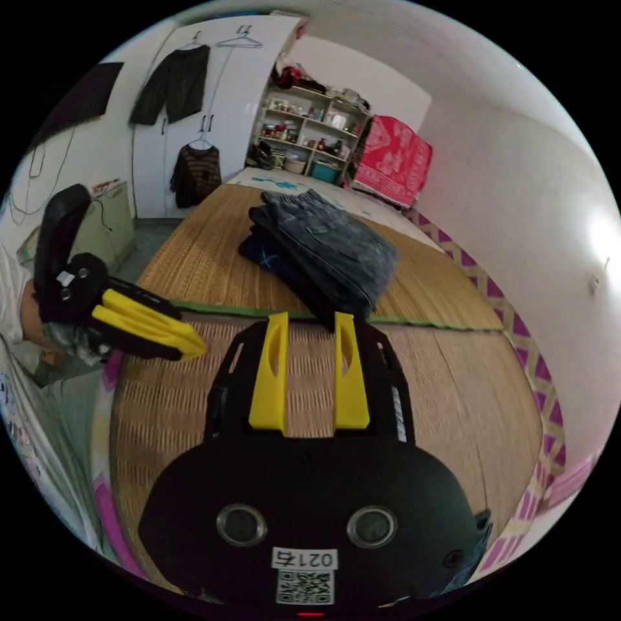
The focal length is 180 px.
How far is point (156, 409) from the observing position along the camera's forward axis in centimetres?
17.8

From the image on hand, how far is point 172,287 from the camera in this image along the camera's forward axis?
30.0cm

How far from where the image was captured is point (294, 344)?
0.319 m

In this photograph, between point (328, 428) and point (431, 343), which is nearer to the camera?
point (328, 428)

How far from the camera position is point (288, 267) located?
1.241 ft

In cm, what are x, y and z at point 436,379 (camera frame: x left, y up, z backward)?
(-31.6, -15.9, -37.1)

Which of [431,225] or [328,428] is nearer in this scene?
[328,428]

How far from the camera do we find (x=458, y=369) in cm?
42.3

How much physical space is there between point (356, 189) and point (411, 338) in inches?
77.31

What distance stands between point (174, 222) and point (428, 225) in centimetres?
280.7

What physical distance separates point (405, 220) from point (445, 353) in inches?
69.07

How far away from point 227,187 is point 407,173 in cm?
197.3

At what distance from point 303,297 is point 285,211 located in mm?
204

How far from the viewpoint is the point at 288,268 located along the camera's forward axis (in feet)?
1.244

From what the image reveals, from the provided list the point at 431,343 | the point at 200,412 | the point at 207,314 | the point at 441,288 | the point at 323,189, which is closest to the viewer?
the point at 200,412

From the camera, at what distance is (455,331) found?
1.790 ft

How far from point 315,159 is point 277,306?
2.218 metres

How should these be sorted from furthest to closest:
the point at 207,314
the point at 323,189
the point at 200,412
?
the point at 323,189 > the point at 207,314 > the point at 200,412

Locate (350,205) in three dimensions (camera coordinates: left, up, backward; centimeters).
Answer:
(-30.7, 81.1, -120.2)

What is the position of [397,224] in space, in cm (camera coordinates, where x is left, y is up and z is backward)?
(-73.6, 74.6, -131.3)

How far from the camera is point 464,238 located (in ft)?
4.091

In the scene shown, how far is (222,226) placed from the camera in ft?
1.612

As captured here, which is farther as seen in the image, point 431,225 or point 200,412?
point 431,225
